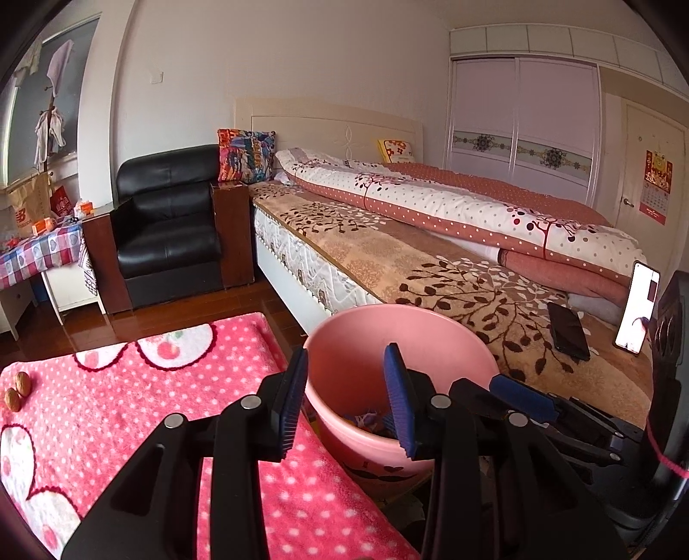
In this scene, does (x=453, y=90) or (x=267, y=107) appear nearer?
(x=267, y=107)

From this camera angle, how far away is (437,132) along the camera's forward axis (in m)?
2.471

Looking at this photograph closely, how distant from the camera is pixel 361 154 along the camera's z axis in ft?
6.730

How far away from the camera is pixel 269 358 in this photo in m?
0.306

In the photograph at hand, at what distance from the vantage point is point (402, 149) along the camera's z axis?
2.121 m

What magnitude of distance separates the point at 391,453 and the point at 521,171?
2791mm

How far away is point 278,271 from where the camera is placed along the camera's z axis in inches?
43.17

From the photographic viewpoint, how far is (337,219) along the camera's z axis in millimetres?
836

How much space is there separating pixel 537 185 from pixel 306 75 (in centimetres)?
227.3

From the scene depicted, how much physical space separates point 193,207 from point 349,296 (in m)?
1.300

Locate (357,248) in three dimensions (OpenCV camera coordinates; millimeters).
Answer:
(29, -85, 634)

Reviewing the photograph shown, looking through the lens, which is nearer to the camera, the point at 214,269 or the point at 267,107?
the point at 214,269

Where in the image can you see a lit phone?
(637, 308)

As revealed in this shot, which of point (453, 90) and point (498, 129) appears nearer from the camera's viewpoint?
point (498, 129)

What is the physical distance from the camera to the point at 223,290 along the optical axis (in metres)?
1.342

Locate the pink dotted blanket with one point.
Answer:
[129, 405]

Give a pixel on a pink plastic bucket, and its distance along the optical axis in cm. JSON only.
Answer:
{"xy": [431, 340], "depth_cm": 37.0}

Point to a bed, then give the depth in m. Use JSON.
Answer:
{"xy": [431, 259], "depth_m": 0.566}

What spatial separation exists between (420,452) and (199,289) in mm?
1423

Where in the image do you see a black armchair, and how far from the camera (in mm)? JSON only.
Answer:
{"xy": [168, 233], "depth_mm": 1112}

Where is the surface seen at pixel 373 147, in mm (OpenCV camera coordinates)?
(237, -1175, 2081)

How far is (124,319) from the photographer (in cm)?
103.1
